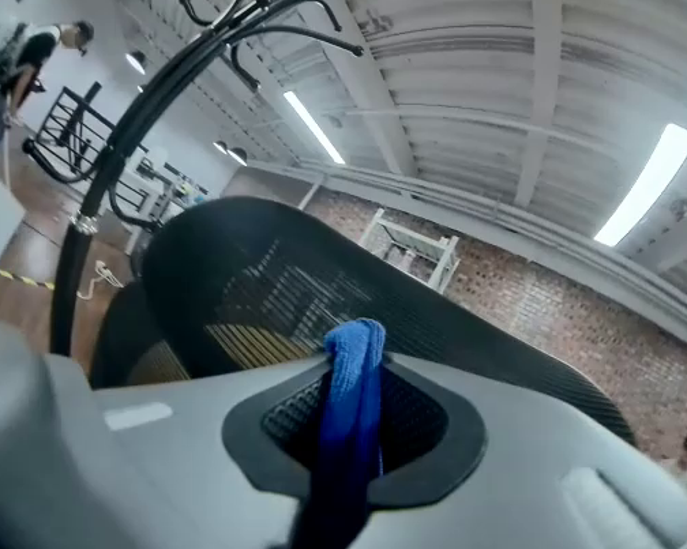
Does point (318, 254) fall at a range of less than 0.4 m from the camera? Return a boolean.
True
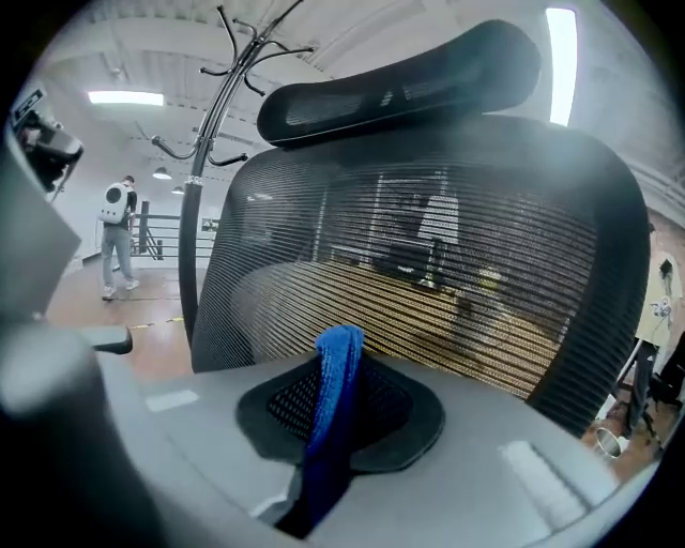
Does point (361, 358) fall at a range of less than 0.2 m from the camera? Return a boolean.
True
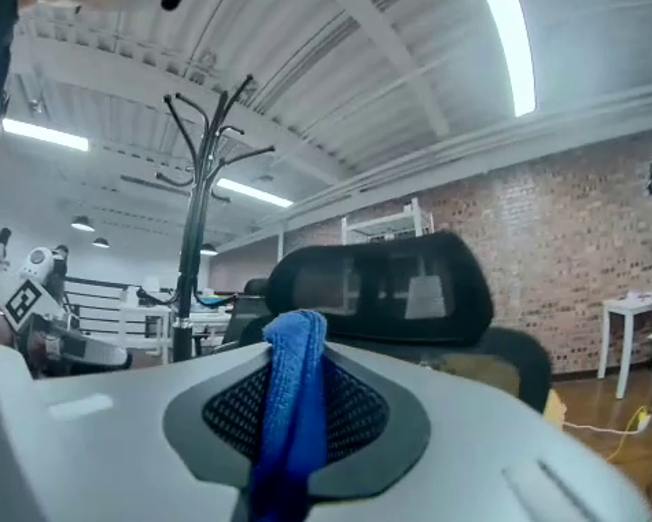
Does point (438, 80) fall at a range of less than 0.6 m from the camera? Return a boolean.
False
